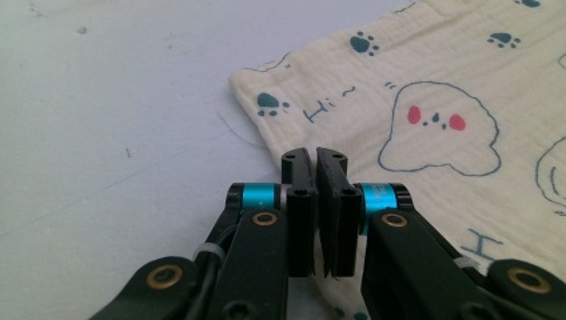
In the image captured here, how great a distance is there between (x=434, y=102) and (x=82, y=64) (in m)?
0.18

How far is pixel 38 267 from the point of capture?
101mm

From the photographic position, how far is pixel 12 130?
0.436ft

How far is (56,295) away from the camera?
3.78 inches

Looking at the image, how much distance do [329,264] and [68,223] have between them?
3.88 inches

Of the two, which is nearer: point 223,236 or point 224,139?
point 223,236

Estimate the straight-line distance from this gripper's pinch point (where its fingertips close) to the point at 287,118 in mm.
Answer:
33

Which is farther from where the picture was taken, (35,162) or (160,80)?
(160,80)

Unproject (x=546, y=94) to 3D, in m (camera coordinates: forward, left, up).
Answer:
(0.143, -0.131, 0.033)

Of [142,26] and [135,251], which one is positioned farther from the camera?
[142,26]

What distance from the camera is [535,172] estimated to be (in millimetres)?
120

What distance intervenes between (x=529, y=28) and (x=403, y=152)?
129mm

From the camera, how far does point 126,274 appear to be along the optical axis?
0.10 m

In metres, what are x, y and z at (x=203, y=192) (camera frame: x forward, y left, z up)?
(0.116, 0.032, -0.013)

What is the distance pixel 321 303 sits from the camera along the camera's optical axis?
0.270 feet

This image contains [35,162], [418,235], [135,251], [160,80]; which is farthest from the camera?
[160,80]

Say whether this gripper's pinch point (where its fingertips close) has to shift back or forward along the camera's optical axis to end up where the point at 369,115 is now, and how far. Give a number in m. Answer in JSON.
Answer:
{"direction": "forward", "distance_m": 0.021}

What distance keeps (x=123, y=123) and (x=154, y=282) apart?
10.3 centimetres

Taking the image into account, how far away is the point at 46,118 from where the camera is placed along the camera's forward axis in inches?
5.36

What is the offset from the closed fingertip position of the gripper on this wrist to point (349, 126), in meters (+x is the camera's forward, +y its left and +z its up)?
(0.005, -0.017, 0.021)

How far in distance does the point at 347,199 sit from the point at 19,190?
13.1cm

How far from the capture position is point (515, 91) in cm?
14.4

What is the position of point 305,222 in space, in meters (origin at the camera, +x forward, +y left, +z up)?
(0.074, -0.006, -0.016)

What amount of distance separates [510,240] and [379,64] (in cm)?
10.0

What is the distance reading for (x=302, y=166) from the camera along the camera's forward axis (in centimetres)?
9.0

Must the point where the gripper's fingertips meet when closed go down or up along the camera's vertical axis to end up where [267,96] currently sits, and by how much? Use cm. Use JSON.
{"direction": "up", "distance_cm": 3.8}

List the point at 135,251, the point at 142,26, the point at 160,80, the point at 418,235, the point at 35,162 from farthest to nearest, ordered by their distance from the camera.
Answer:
the point at 142,26
the point at 160,80
the point at 35,162
the point at 135,251
the point at 418,235
